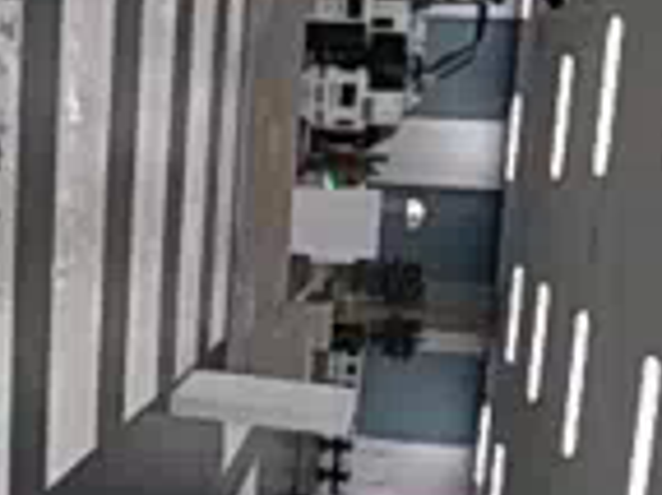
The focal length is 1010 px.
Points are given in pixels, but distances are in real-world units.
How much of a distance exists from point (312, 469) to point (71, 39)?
11.94 m

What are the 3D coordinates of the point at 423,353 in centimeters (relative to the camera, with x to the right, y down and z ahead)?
(127.5, 154.8, 1464.2)

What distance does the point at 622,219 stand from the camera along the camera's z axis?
7.66m

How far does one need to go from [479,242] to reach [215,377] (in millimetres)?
9479

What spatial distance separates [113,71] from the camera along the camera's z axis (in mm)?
3594

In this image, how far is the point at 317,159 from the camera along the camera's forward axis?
9976 mm

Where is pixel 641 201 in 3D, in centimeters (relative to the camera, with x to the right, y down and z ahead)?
(206.8, -29.7, 719.2)

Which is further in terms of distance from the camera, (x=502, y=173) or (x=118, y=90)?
(x=502, y=173)

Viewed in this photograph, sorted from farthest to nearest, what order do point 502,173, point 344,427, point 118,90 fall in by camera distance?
point 502,173 → point 344,427 → point 118,90

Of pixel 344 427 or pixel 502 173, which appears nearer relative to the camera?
pixel 344 427

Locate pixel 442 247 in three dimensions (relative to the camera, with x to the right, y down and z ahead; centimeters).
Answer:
(149.8, 2.4, 1448.4)

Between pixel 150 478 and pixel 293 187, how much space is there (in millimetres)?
4019

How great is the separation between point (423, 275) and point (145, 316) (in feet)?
34.41

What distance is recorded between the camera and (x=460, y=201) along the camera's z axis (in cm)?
1442.5

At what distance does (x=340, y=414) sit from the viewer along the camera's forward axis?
510.2cm

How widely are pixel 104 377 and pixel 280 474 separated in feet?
24.07

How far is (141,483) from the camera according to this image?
14.591 ft

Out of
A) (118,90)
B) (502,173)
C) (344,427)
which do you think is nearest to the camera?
(118,90)

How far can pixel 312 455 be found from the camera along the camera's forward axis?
14.40m

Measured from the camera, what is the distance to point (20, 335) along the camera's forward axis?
283.1 centimetres

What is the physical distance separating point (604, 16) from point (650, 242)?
9.933ft

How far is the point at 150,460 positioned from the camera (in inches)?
182.38
